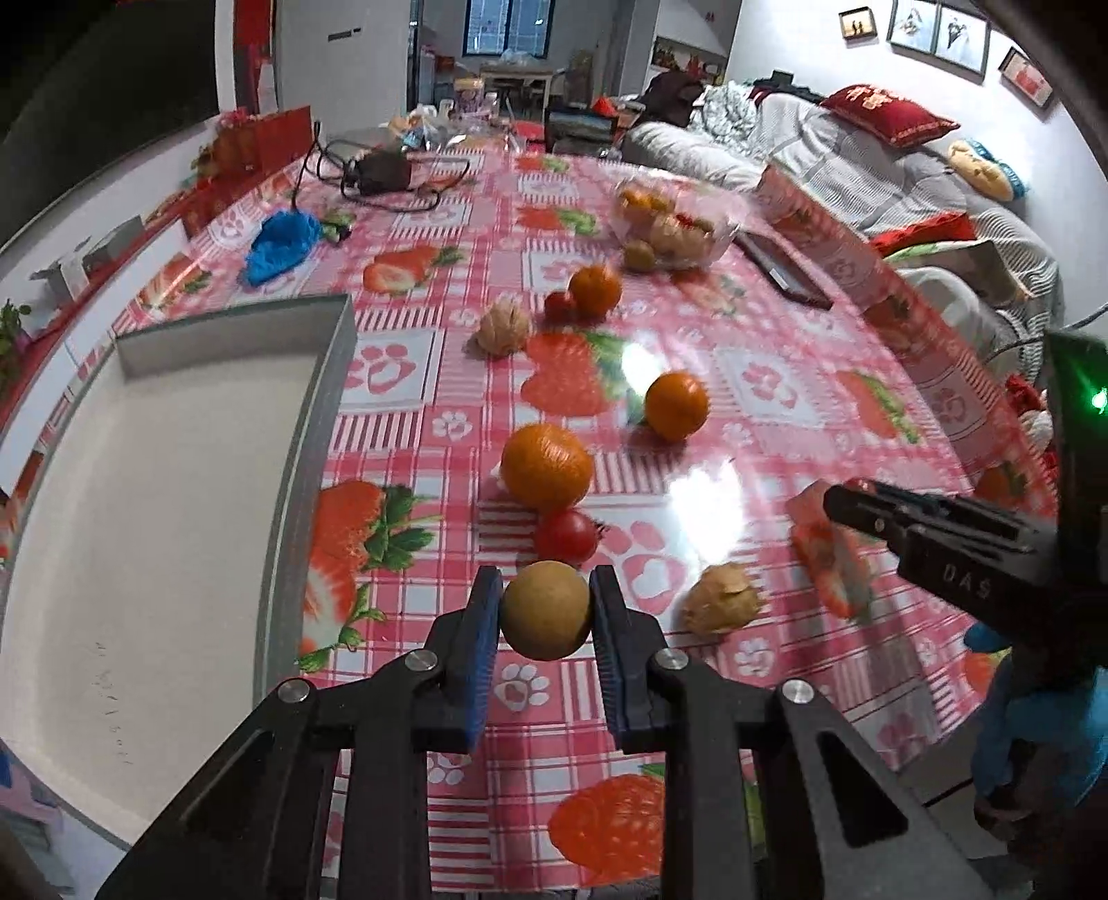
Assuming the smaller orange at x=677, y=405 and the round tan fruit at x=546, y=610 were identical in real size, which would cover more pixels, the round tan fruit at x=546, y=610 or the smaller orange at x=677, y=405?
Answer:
The round tan fruit.
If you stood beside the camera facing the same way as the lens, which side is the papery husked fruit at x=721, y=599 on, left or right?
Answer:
Right.
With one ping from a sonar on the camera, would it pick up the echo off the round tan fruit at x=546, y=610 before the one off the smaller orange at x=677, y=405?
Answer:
Yes.
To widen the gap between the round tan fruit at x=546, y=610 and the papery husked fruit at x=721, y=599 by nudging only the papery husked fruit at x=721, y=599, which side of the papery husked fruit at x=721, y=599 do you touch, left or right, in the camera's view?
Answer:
Left.
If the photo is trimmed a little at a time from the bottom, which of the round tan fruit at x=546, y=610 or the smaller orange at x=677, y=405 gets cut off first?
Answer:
The round tan fruit.
